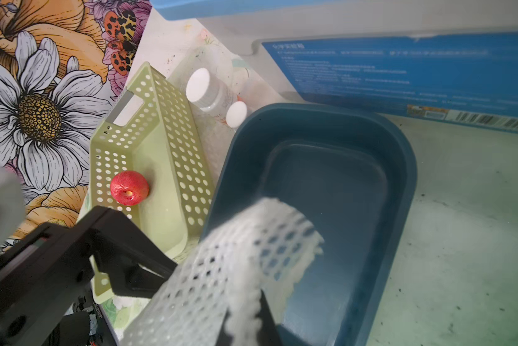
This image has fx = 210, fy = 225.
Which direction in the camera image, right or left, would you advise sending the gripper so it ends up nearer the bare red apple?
left
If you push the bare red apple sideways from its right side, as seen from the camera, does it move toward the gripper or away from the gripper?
away from the gripper
